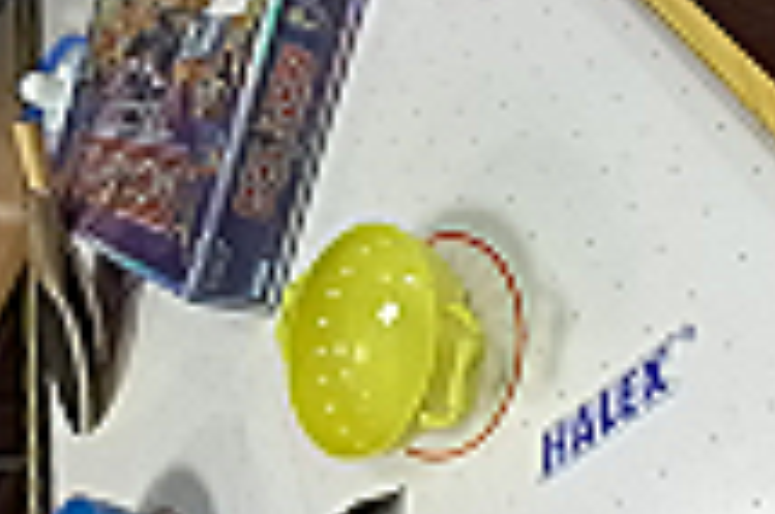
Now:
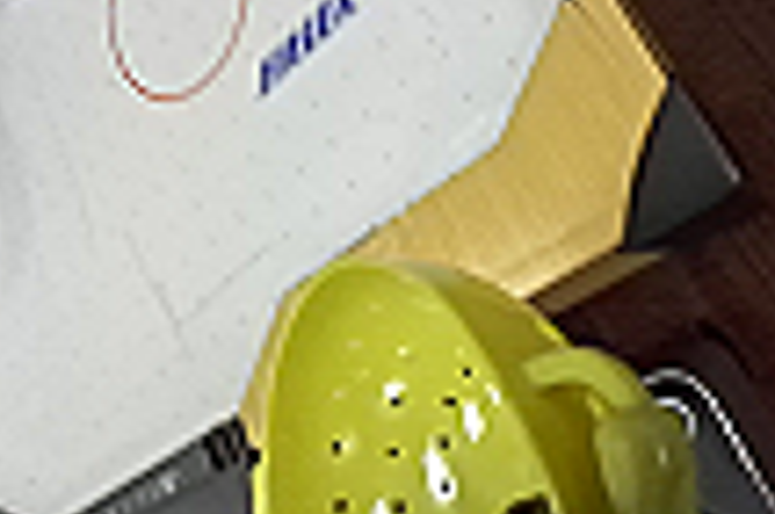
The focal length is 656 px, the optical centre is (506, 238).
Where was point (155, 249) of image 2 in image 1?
out of view
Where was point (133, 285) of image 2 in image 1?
out of view
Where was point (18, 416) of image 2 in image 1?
out of view
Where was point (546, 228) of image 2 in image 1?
out of view
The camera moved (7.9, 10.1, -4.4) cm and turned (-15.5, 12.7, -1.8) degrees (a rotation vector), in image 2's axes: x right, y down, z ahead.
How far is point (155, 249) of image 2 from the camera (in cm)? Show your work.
In image 1: out of view, so can't triangulate
Depth ≈ 39.3 cm
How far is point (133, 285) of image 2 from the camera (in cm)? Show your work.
In image 1: out of view, so can't triangulate
Depth ≈ 40.2 cm
